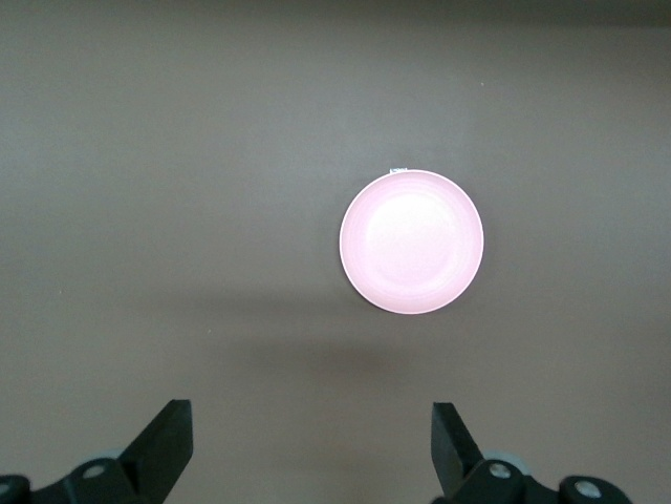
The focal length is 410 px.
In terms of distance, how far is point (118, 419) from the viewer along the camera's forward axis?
0.59 m

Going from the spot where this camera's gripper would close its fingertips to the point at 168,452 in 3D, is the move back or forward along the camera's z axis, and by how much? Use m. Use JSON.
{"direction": "back", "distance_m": 0.035}

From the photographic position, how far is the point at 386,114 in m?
0.56

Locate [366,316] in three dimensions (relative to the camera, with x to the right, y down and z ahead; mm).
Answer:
(40, 86, 585)

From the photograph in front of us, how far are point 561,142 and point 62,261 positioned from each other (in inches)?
28.60

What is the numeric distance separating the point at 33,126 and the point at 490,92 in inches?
25.00

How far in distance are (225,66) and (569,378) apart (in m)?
0.66

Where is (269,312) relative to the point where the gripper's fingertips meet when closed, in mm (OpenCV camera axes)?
(-88, 18, 419)

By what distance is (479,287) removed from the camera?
583 mm

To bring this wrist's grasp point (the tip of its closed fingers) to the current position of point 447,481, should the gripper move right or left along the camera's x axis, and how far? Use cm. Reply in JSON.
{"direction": "right", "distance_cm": 4.5}

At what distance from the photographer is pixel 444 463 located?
13.4 cm

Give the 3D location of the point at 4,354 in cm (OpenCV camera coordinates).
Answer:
(-48.5, 14.2, 58.6)

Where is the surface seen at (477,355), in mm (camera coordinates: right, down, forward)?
(202, 144, 590)

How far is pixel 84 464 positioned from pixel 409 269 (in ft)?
1.65

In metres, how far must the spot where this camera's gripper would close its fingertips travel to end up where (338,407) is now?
0.46

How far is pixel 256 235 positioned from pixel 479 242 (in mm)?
310

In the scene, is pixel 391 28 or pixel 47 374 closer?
pixel 391 28

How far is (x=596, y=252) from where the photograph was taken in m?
0.58

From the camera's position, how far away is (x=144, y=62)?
0.55 meters

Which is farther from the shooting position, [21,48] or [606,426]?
[606,426]

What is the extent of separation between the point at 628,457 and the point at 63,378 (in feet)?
2.77

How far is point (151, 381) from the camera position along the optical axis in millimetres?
591

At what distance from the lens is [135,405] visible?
0.59 metres

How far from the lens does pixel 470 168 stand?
56.8cm
